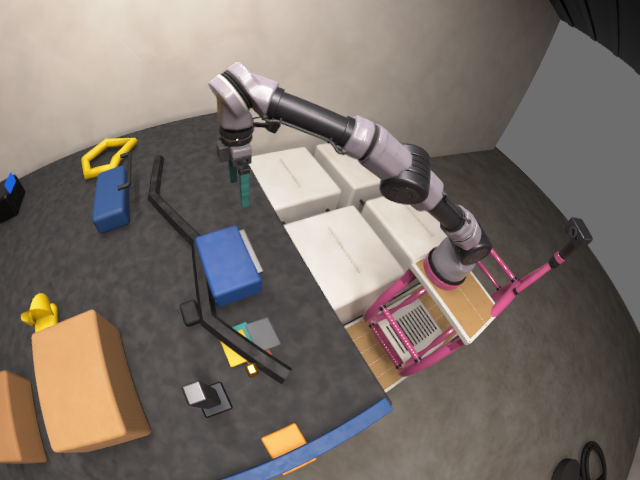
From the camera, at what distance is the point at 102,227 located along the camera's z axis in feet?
2.757

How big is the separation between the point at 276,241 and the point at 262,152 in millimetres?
1358

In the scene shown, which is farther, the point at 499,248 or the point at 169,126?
the point at 499,248

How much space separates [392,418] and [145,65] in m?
2.673

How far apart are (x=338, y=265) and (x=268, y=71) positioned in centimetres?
138.6

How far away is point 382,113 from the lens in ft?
7.923

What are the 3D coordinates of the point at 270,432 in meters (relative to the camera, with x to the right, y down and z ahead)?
(-0.139, 0.540, 0.605)

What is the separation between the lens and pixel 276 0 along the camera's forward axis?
116.1 centimetres

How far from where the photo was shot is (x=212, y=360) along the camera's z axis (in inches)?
27.67

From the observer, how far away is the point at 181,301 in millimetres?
794

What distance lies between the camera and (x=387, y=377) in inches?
56.28

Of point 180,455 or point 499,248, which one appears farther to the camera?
point 499,248

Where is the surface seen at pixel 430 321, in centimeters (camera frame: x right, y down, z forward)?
(73.8, 54.4, 162.3)

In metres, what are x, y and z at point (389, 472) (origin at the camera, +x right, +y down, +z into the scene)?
(0.437, 1.461, 1.188)

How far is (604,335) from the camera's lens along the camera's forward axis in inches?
81.91

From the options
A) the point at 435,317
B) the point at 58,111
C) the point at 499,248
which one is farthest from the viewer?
the point at 499,248

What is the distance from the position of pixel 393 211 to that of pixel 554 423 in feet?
8.578

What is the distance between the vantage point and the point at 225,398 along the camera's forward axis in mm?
630

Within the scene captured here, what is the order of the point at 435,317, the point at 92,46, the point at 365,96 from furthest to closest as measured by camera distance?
the point at 365,96, the point at 435,317, the point at 92,46

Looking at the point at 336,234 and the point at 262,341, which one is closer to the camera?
the point at 262,341

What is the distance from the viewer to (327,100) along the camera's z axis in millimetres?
2006

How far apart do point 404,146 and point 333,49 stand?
1.656 meters

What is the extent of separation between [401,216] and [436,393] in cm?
132.1
